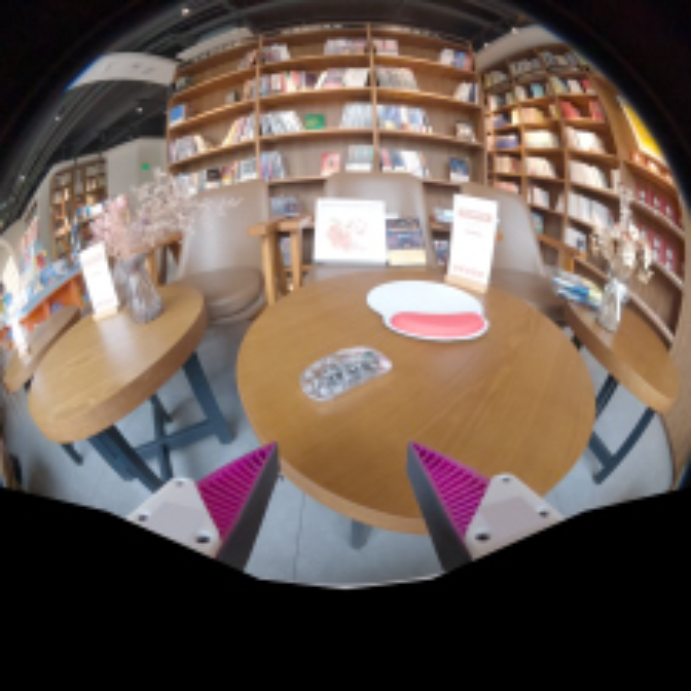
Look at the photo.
**Question:** Guess how far the spot at pixel (x=313, y=529) is from the lens. No need to be exact. Spell it out.
**Answer:** Six hundred four millimetres.

**Question:** Could you tell me how far apart the mouse at pixel (x=343, y=374) and the round wooden table at pixel (x=433, y=417) really are? No need to be exact. Spell it out.
**Answer:** One hundred fifteen millimetres.

**Question:** Between the round wooden table at pixel (x=433, y=417) and the spot at pixel (x=239, y=380), which is nearer the lens?
**Answer:** The round wooden table at pixel (x=433, y=417).

**Question:** I want to know how far the mouse at pixel (x=343, y=374) is from the camera. No need to be exact. Spell it out.
**Answer:** Three hundred eighteen millimetres.

**Question:** distance camera the spot at pixel (x=279, y=131)
No need to be exact. Spell it out.
**Answer:** One thousand five hundred three millimetres.

**Question:** At what distance from the camera does the spot at pixel (x=347, y=211) appear? No need to be exact. Spell it out.
**Answer:** One thousand fifty-two millimetres.

